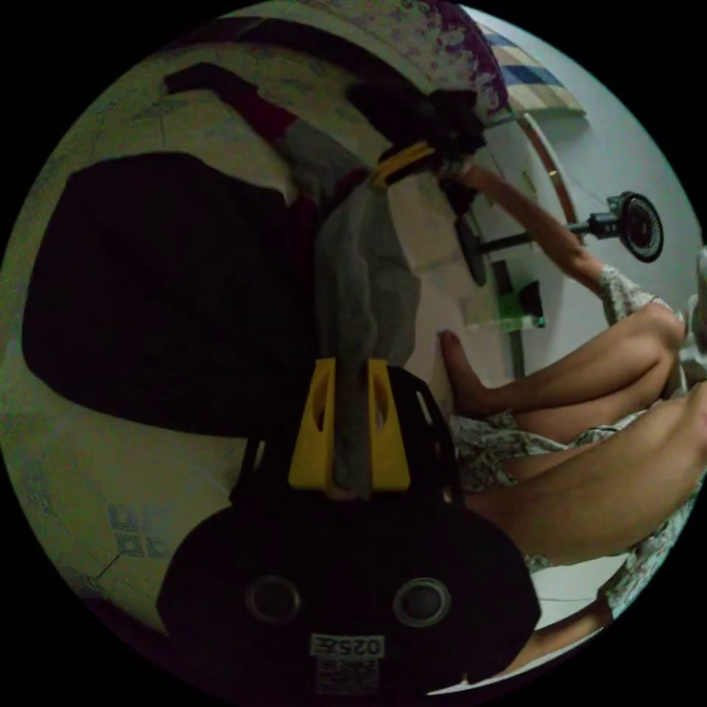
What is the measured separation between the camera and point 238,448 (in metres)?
0.209

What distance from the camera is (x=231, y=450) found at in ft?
0.669

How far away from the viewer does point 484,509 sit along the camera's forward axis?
0.887ft

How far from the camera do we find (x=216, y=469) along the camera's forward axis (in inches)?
7.49

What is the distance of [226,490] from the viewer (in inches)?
7.60
